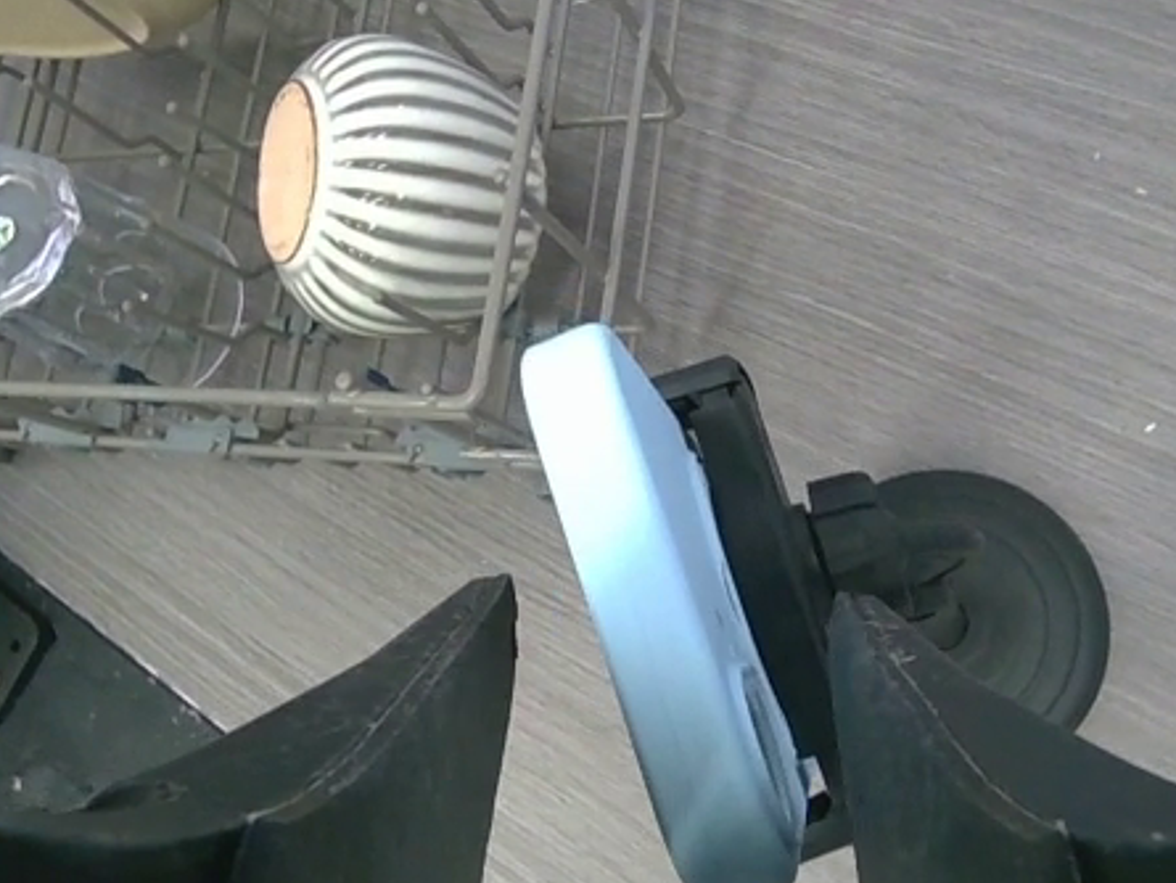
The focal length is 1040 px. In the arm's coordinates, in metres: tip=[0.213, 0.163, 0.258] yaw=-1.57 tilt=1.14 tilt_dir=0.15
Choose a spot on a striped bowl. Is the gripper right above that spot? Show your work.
Striped bowl: at (387, 141)
Where the gripper would land: (669, 607)
Gap right in the picture: about -0.127 m
Gap up in the picture: about 0.160 m
Picture right, in the arm's axes = (cos(yaw), sin(yaw)) = (cos(-1.57), sin(-1.57)) = (0.001, -1.000)
Picture up, in the arm's axes = (-sin(yaw), cos(yaw)) = (1.000, 0.001)
Move = gap right * picture right + gap up * picture up = -0.127 * (0.001, -1.000) + 0.160 * (1.000, 0.001) = (0.160, 0.127) m
Target = tip + move = (0.213, 0.163) + (0.160, 0.127) = (0.373, 0.290) m
Distance to move = sqrt(0.160^2 + 0.127^2) = 0.204 m
Lined up (within 0.02 m)? 0.204 >= 0.02, so no
